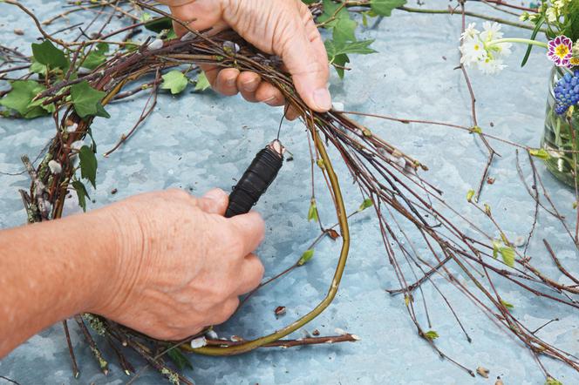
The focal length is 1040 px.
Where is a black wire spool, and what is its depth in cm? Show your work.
Location: (255, 179)
Endpoints: (229, 217), (281, 144)
Size in pixels = sqrt((281 - 229)^2 + (217 - 144)^2) = 90 px
True size: about 6.9 cm
Distance from the camera = focal length * true size / size in pixels = 1040 * 6.9 / 90 = 79.7 cm
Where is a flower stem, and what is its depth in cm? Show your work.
Location: (518, 41)
Endpoints: (487, 43), (546, 43)
Size in pixels = 546 - 487 = 59 px
True size: about 4.7 cm
Distance from the camera = focal length * true size / size in pixels = 1040 * 4.7 / 59 = 82.8 cm
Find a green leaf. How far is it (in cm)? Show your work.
Location: (533, 38)
Endpoints: (521, 66), (542, 15)
Size in pixels = sqrt((542 - 521)^2 + (66 - 15)^2) = 55 px
True size: about 4.6 cm
Distance from the camera = focal length * true size / size in pixels = 1040 * 4.6 / 55 = 87.0 cm
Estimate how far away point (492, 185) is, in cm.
92.2
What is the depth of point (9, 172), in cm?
95.8
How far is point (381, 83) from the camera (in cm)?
103.3
